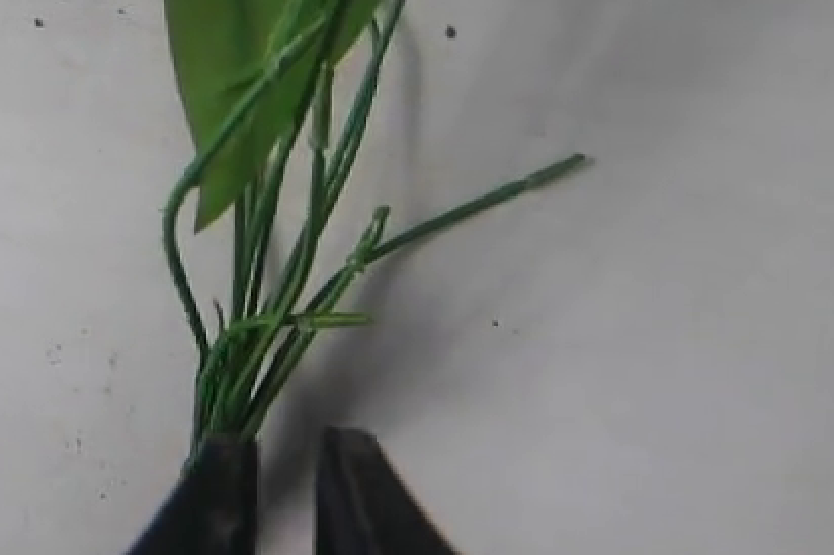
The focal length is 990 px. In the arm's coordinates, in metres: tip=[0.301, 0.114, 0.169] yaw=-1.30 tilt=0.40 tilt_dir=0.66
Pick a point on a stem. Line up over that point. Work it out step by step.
Stem: at (258, 343)
Spot straight below the gripper: (376, 348)
Error right in the image ≈ -0.029 m
Error up in the image ≈ 0.005 m
Image right, in the arm's axes = (cos(yaw), sin(yaw)) = (cos(-1.30), sin(-1.30)) = (0.267, -0.964)
Image up, in the arm's axes = (-sin(yaw), cos(yaw)) = (0.964, 0.267)
Move = error right · image right + error up · image up = -0.029 · (0.267, -0.964) + 0.005 · (0.964, 0.267) = (-0.003, 0.029) m
Goal = tip + move = (0.301, 0.114) + (-0.003, 0.029) = (0.298, 0.143) m
Distance to move = √((-0.003)² + 0.029²) = 0.029 m
Lined up before moving (within 0.02 m)? 0.029 ≥ 0.02, so no
